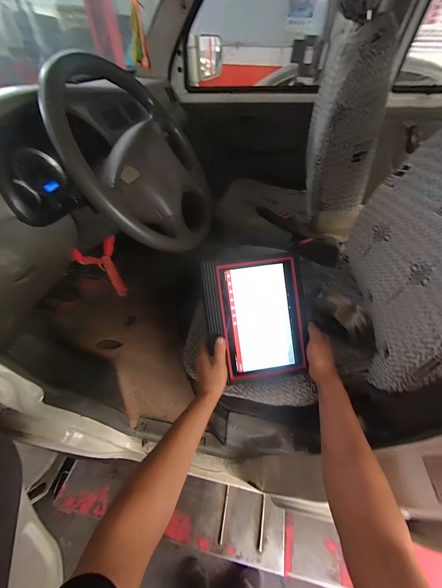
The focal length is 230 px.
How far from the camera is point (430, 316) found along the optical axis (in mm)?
374

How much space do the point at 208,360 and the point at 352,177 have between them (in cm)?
71.5

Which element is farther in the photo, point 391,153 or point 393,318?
point 391,153

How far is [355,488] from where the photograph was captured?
1.055ft

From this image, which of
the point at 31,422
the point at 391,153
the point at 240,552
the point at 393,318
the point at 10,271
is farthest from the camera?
the point at 391,153

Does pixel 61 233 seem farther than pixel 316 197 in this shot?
No

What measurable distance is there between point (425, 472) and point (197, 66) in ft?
5.217

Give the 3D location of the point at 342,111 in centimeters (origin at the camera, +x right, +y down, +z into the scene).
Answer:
(33.1, -49.9, 63.6)

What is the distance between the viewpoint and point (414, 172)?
521 mm

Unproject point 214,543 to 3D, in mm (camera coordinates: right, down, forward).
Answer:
(-26, 967, 904)

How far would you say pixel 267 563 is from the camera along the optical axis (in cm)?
88.9

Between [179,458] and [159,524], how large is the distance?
75 mm

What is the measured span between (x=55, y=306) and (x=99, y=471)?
2.442 feet

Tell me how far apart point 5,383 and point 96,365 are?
370mm

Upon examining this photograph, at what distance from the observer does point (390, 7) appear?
79.0 centimetres

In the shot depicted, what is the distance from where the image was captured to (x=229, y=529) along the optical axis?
0.929 metres

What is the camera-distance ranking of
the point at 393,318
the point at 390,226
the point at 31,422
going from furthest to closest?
the point at 31,422, the point at 390,226, the point at 393,318

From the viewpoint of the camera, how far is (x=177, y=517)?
0.924 metres

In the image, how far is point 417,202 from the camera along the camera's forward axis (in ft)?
1.656

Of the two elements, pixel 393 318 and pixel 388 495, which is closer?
pixel 388 495

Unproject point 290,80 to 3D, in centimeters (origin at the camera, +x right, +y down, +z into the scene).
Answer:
(57.2, -175.0, 191.0)

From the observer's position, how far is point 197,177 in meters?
0.599

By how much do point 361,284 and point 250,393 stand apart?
0.484 meters
